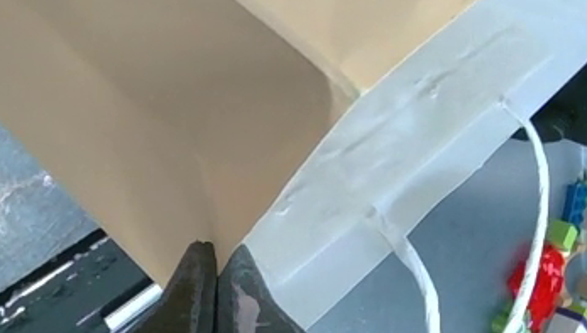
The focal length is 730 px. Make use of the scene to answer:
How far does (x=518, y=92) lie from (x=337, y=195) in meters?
0.088

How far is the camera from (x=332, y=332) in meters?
0.607

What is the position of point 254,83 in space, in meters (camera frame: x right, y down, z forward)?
(-0.006, -0.012, 0.105)

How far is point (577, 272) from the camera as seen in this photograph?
935 mm

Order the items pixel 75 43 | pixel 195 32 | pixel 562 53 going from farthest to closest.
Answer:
pixel 562 53, pixel 75 43, pixel 195 32

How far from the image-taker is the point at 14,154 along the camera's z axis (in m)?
0.362

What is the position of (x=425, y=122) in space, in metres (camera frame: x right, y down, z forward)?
(0.045, -0.015, 0.259)

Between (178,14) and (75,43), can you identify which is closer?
(178,14)

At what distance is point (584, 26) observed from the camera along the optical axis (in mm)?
285

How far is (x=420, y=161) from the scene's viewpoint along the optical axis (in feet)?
0.850

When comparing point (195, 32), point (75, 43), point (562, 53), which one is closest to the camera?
point (195, 32)

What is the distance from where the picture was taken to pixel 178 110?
12.1 centimetres

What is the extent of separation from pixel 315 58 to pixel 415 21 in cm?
1.5

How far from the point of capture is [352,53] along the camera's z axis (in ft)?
0.317

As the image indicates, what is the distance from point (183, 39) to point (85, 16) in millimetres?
25

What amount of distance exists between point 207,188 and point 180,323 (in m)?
0.035

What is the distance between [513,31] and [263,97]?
0.190m

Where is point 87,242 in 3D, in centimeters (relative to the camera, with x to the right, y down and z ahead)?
(-11.8, 4.3, 40.7)

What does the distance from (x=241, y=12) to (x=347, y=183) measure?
147mm

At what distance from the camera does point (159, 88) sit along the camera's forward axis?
12.1 cm

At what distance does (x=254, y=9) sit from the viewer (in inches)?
3.85

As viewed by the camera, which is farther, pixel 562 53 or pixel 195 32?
pixel 562 53
